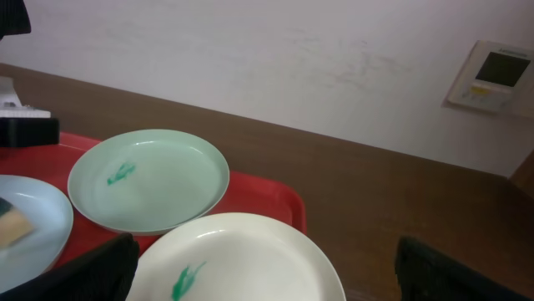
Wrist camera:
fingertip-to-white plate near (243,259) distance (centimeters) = 20.2
